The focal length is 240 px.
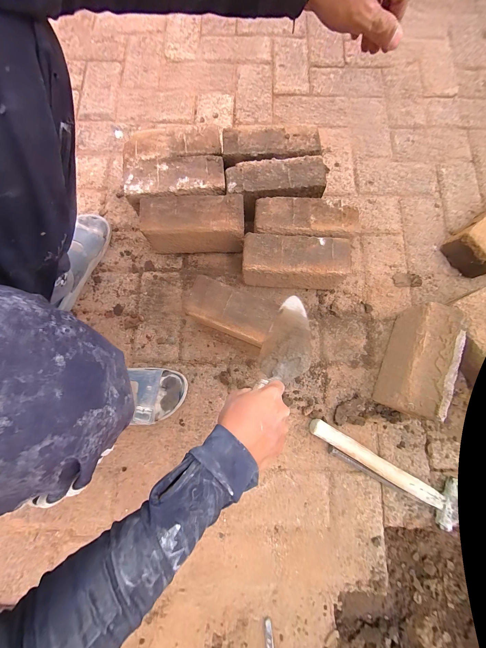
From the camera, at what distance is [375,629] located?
50.5 cm

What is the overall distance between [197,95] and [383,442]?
1.021 metres

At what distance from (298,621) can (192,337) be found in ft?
1.908

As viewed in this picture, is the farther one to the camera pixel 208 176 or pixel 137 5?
pixel 208 176

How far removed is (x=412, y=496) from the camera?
1.575 ft

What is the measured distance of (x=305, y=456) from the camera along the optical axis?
1.641 feet

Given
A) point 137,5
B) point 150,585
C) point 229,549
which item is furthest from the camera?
point 229,549

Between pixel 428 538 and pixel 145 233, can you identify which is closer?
pixel 145 233

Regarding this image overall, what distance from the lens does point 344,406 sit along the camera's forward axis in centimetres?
50.5

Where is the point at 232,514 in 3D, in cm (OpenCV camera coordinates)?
(-2.1, 38.5, 48.2)

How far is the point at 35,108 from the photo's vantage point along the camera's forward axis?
9.22 inches

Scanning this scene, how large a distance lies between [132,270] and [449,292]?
760 millimetres

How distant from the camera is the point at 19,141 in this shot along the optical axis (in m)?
0.239

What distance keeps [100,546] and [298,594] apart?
468 millimetres

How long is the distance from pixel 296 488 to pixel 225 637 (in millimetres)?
299

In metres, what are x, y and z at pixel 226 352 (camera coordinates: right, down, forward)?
(-0.038, 0.065, 0.535)

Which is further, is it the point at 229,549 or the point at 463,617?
the point at 463,617

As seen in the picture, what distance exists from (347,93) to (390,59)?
0.591 feet

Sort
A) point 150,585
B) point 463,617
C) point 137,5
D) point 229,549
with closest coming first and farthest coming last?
point 150,585 → point 137,5 → point 229,549 → point 463,617

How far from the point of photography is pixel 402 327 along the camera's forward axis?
512 millimetres

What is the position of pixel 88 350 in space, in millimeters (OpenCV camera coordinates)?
(-92, 16, 142)

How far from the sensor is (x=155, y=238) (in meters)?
0.499

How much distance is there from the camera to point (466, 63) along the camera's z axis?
717 mm
